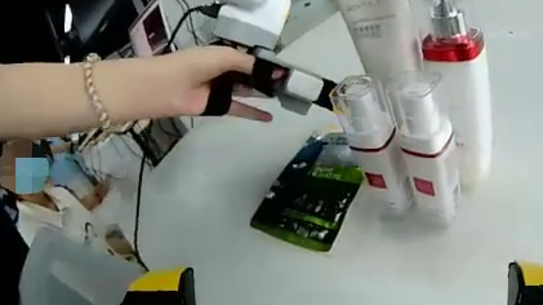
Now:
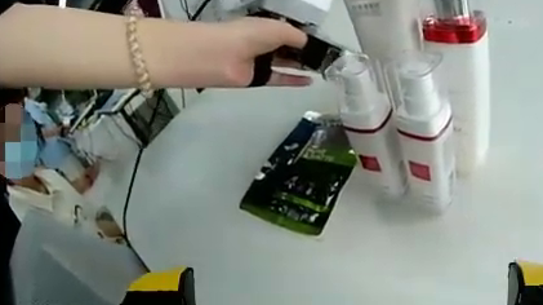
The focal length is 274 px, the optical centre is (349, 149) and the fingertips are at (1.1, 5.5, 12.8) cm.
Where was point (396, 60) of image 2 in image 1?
[398, 81]
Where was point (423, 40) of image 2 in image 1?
[423, 60]
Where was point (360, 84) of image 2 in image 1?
[364, 106]
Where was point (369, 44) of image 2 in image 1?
[371, 66]
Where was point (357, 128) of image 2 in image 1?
[363, 147]
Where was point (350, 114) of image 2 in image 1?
[355, 134]
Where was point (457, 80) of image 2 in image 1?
[457, 97]
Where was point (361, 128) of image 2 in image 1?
[366, 147]
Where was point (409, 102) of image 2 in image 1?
[411, 122]
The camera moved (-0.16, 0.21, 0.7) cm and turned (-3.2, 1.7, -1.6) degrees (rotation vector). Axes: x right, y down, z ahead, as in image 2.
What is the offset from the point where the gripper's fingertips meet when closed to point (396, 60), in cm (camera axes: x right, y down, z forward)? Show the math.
Match in image 1: (398, 81)
Lens distortion: small
Corrected for the turn = (398, 81) rotated by (3.2, -1.7, 1.6) degrees = (392, 66)
Shift in y = 66 - 60 = 6 px, too small to triangulate
Estimated depth ≈ 14.2 cm
Right of the camera ≈ 2.6 cm
Down from the camera ≈ -4.9 cm
From the fingertips = (right, down, depth) - fingertips = (2.6, -4.9, 14.2) - (1.1, 5.5, 12.8) = (1.5, -10.4, 1.4) cm
Between the fingers? no
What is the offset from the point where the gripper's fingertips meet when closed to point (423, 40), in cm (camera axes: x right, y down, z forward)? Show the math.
Match in image 1: (423, 60)
Lens distortion: too large to triangulate
Estimated depth ≈ 16.2 cm
Right of the camera ≈ 4.8 cm
Down from the camera ≈ -7.0 cm
From the fingertips = (right, down, depth) - fingertips = (4.8, -7.0, 16.2) - (1.1, 5.5, 12.8) = (3.7, -12.5, 3.4) cm
Between the fingers? no
